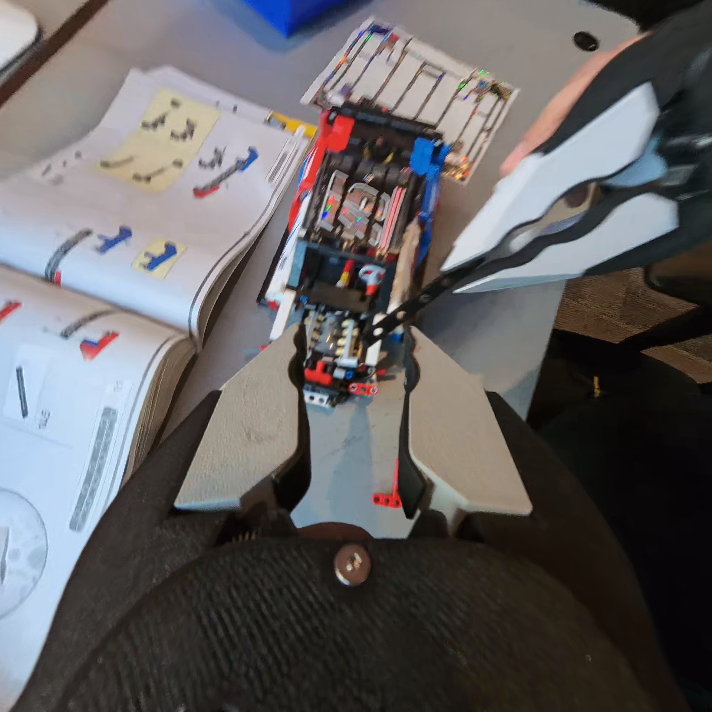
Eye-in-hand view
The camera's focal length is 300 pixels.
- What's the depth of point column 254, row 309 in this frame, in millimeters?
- 270 mm.
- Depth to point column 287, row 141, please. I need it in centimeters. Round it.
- Looks like 31 cm.
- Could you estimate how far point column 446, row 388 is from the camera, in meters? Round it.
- I'd say 0.09 m.
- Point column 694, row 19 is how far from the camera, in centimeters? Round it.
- It's 11 cm away.
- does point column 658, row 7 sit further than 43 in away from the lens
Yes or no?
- No
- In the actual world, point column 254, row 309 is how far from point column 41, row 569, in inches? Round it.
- About 9 in.
